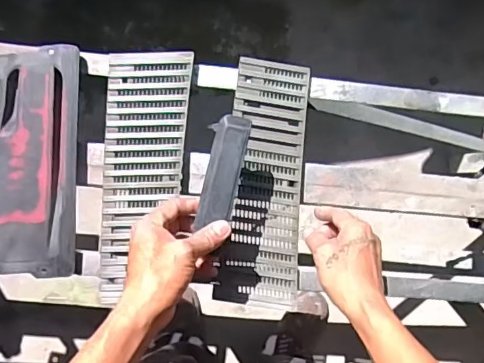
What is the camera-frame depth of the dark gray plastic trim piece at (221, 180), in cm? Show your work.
Edges: (233, 114), (214, 222)
Physical size across the line of sight ~ 11.4 cm
Apparent size = sqrt((233 - 214)**2 + (222 - 114)**2) = 110 px
Focal length ~ 510 px
Depth = focal length * physical size / apparent size = 510 * 11.4 / 110 = 52.9 cm
